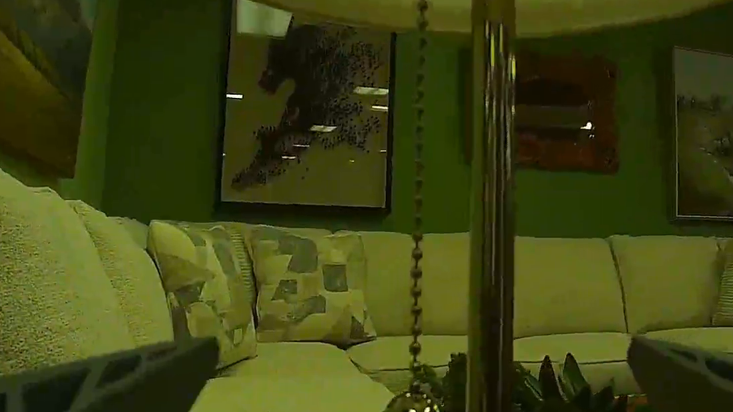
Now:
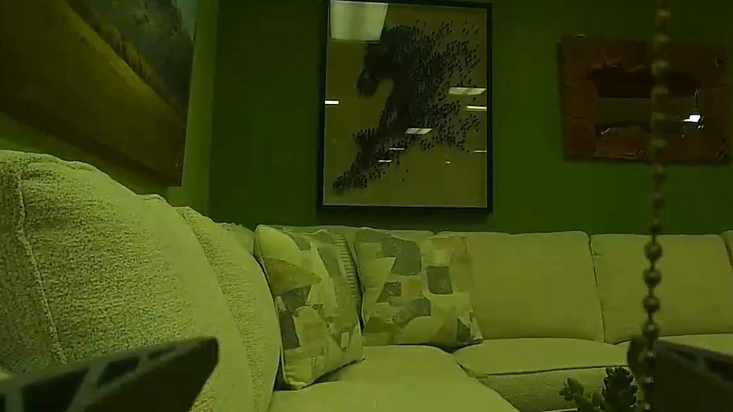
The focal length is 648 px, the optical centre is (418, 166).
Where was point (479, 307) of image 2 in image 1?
[373, 305]
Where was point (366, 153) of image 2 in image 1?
[267, 149]
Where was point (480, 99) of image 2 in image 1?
[383, 99]
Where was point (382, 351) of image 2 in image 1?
[276, 347]
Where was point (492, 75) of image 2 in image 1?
[395, 77]
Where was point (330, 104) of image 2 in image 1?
[233, 98]
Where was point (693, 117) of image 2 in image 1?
[587, 125]
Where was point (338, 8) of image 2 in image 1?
[244, 4]
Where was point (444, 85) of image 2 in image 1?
[348, 84]
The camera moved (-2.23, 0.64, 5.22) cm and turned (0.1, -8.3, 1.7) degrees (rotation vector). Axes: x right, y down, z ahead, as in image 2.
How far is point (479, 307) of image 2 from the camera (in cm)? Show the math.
Same point in image 1: (373, 305)
Lens distortion: small
With the camera's turn undone = (373, 305) rotated by (-0.1, 8.3, -1.7) degrees = (471, 306)
Disparity in x = 471 - 479 = -8 px, too small to triangulate
Depth ~ 251.7 cm
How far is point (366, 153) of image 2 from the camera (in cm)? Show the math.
Same point in image 1: (267, 149)
Lens distortion: small
With the camera's turn undone = (267, 149) rotated by (-0.1, 8.3, -1.7) degrees = (363, 154)
Disparity in x = 363 - 366 = -3 px, too small to triangulate
Depth ~ 283.2 cm
